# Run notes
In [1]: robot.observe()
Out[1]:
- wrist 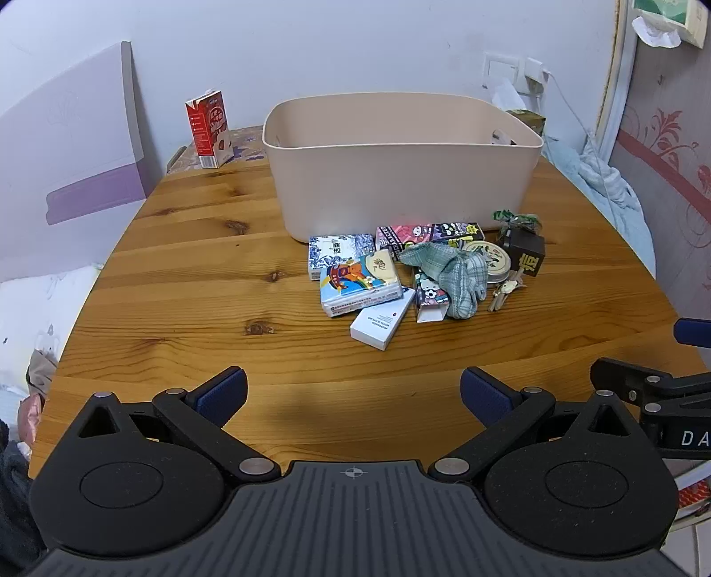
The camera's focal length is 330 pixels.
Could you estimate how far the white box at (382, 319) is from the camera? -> About 10.4 inches.
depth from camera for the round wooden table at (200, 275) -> About 13.0 inches.
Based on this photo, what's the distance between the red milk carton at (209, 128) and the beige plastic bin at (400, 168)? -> About 14.5 inches.
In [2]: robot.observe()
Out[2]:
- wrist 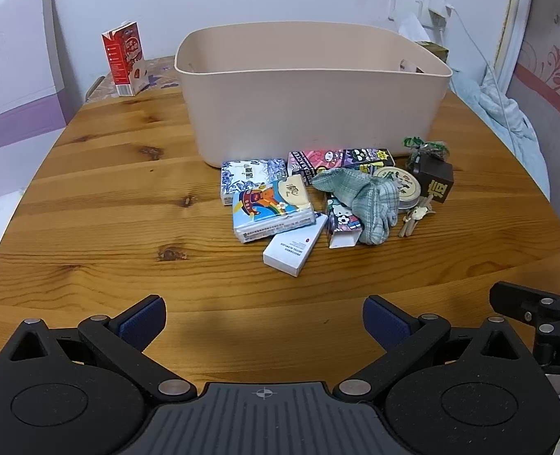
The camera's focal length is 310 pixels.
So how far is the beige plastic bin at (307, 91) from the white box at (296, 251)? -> About 5.4 inches.
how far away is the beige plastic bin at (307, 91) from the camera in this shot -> About 9.8 inches.
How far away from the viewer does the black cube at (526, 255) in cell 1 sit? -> About 12.0 inches.
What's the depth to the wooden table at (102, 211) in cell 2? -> About 11.4 inches.
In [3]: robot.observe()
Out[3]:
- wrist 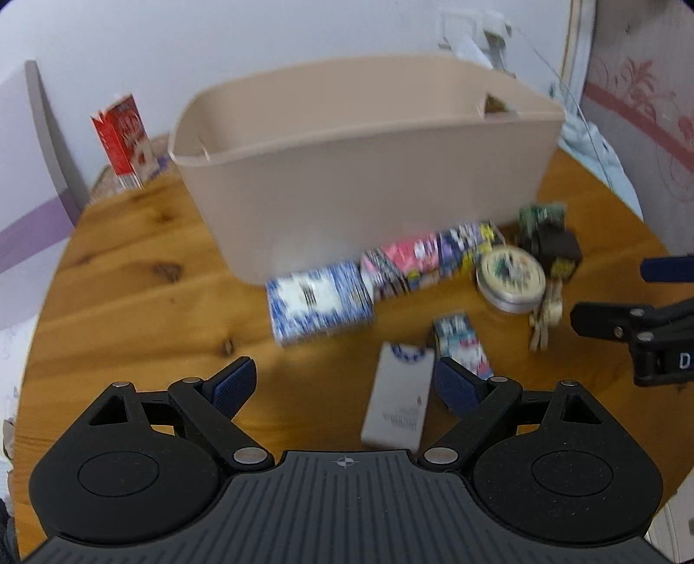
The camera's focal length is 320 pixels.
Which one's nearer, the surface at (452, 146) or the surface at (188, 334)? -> The surface at (452, 146).
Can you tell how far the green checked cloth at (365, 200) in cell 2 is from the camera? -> About 9.4 inches.
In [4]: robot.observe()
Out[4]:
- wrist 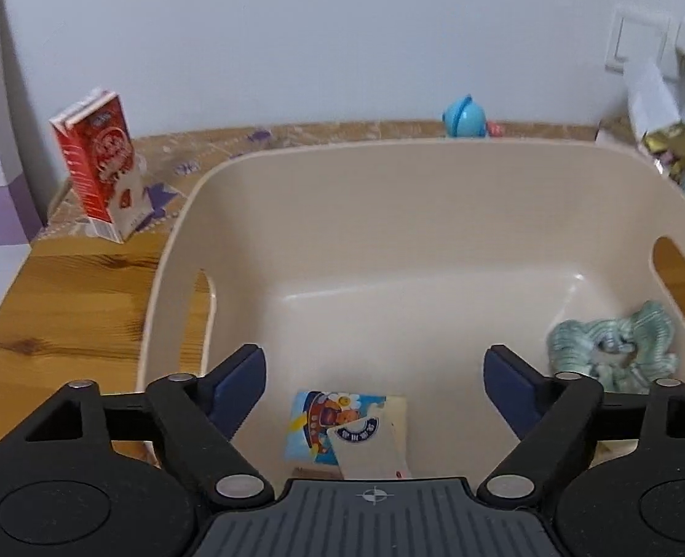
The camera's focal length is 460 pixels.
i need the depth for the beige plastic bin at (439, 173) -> About 11.2 inches.
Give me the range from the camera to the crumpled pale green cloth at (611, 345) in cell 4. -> About 10.2 inches.
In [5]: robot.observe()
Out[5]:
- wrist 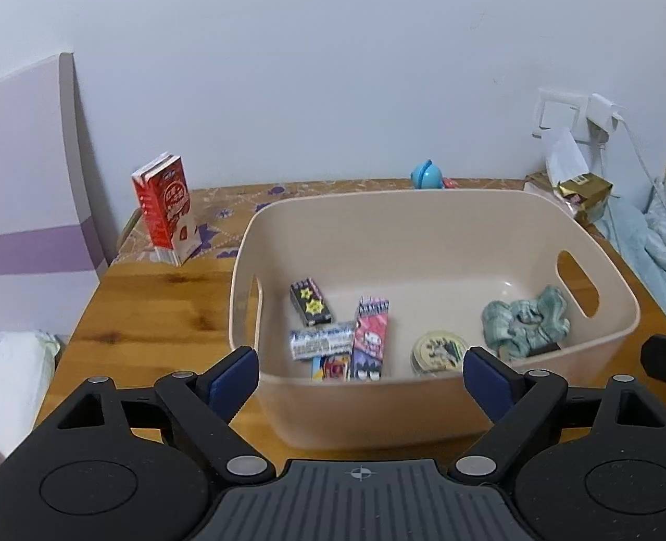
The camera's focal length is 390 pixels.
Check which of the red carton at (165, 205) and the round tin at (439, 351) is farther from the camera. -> The red carton.
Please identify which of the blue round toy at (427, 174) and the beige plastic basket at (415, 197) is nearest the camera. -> The beige plastic basket.
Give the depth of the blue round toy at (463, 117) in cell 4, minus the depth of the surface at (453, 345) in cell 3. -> 10.0 inches.
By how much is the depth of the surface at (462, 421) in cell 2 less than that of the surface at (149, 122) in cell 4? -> 19.7 inches.
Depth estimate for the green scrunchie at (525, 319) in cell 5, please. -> About 13.4 inches.
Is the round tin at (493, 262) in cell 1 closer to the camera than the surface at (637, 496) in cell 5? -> No.
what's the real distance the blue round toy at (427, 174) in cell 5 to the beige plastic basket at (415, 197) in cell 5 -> About 7.4 inches.
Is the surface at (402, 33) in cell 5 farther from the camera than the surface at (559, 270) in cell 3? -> Yes.
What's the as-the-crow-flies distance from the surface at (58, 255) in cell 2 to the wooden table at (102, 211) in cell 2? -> About 2.7 inches.
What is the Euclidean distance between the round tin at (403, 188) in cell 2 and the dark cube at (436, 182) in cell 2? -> About 1.7 inches.
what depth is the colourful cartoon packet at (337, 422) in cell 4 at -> About 9.6 inches.
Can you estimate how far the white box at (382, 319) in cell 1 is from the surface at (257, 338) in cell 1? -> About 4.2 inches.
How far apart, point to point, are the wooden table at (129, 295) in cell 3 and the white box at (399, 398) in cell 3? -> About 9.7 inches.
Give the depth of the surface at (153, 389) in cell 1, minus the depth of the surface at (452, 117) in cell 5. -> -13.4 inches.
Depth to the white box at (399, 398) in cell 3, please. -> About 6.6 inches.
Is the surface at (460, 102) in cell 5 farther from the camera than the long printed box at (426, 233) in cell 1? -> Yes.
